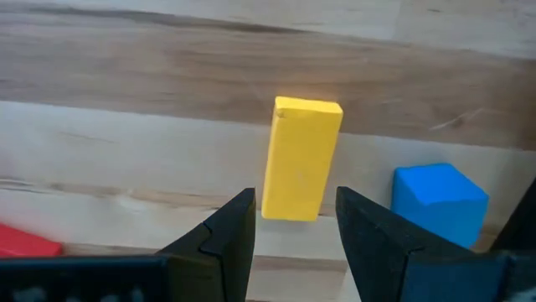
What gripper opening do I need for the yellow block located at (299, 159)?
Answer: 3.0cm
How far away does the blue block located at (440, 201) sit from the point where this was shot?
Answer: 11.9cm
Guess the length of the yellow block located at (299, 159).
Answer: 6.0cm
